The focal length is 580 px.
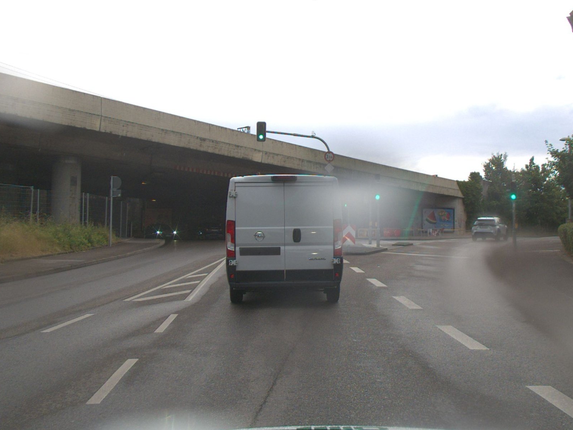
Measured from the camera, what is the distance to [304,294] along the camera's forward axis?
11445 millimetres

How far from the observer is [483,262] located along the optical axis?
781 inches

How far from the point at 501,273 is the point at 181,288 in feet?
26.2

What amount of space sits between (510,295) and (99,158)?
27810mm

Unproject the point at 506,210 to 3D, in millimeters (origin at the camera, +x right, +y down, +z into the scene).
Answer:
(28180, -547, 72971)

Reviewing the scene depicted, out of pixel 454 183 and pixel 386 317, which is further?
pixel 454 183

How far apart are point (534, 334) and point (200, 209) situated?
63.3 m

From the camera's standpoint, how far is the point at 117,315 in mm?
9248

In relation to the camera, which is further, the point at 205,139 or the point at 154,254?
the point at 205,139

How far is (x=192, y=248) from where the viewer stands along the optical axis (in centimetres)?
2880

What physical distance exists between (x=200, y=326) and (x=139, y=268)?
10229mm

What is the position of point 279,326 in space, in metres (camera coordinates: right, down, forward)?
(-0.09, 1.52, 8.30)

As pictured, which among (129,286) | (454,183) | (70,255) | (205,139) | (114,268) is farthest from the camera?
(454,183)

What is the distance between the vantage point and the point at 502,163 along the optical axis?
242ft

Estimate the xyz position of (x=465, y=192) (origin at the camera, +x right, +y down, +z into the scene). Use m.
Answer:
(21.20, -2.50, 67.80)

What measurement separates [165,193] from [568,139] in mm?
39418

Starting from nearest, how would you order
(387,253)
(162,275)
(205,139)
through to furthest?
(162,275), (387,253), (205,139)

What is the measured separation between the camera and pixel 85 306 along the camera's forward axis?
1035 centimetres

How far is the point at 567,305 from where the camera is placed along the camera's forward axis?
29.8 ft

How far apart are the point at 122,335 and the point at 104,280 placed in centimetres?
728

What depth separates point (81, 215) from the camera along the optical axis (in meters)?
34.2

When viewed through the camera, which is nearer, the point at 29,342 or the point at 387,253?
the point at 29,342

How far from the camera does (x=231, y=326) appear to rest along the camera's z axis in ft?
27.3
